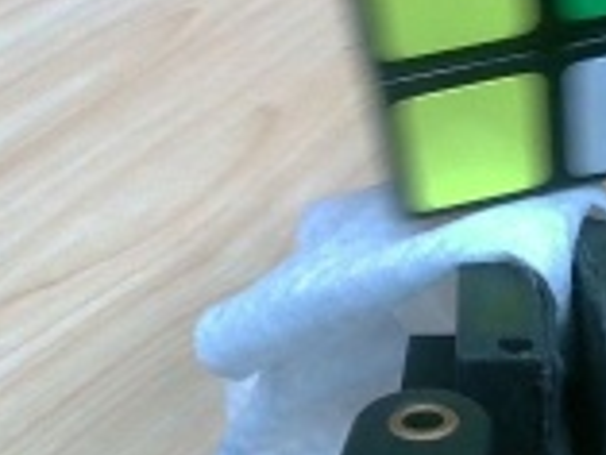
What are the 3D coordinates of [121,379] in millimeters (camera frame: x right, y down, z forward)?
(-40, 35, 198)

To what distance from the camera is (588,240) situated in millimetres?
95

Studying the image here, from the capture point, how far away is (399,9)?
79 millimetres

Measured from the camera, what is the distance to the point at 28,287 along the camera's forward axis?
0.224 m

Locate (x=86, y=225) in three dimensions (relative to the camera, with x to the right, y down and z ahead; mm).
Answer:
(-55, 0, 237)

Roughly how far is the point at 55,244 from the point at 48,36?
102mm

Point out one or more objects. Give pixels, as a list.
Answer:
- folded white wipe (318, 341)

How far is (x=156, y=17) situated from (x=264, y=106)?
68mm

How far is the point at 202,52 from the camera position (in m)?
0.288

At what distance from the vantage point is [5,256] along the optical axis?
0.762ft

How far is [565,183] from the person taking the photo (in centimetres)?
9.1

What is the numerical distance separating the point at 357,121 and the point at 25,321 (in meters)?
0.105

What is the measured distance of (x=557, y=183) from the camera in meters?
0.091

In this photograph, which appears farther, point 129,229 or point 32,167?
point 32,167

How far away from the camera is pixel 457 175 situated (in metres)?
0.090

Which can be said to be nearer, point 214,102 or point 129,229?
point 129,229

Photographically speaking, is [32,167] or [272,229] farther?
[32,167]

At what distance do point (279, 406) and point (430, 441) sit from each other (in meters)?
0.060
